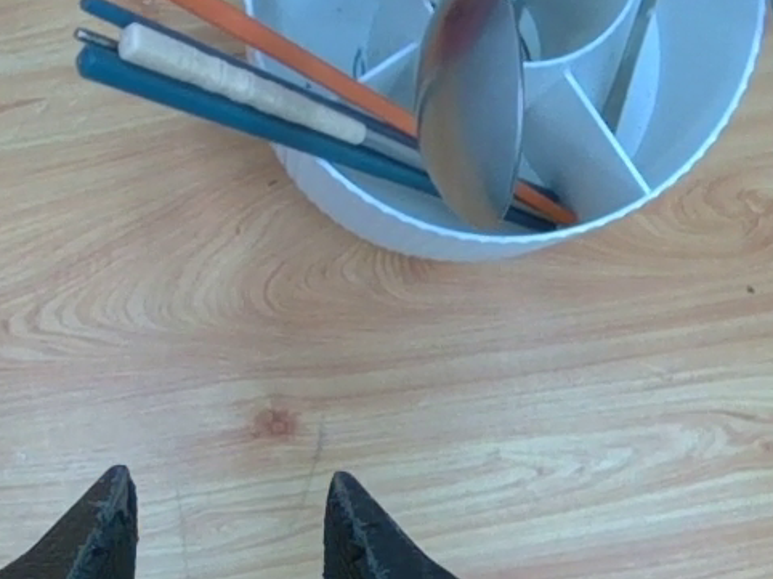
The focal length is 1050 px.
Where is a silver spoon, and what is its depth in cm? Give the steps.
Location: (472, 76)
Opposite edges: (417, 96), (523, 96)
Size in pixels = 523 - 417 = 106 px
Physical size: about 2.0 cm
Depth = focal length * physical size / size in pixels = 1050 * 2.0 / 106 = 19.8 cm
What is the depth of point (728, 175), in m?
0.392
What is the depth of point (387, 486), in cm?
39.3
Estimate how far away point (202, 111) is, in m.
0.268
